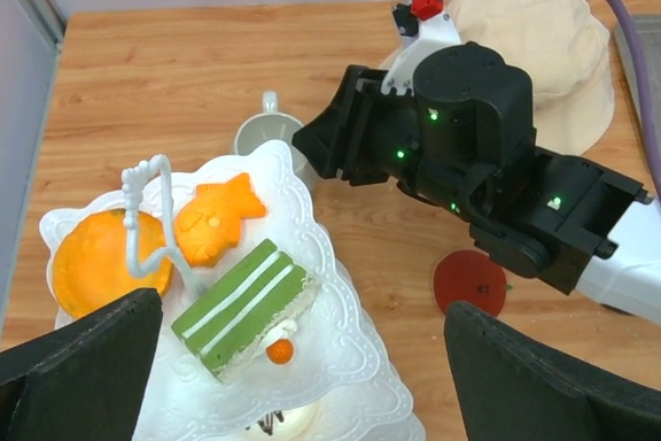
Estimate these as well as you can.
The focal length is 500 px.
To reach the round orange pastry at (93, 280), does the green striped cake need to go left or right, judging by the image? left
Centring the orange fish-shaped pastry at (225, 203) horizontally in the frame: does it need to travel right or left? right
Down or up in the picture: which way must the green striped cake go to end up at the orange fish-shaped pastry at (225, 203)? up
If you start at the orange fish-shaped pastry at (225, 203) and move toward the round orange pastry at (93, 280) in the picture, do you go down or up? down
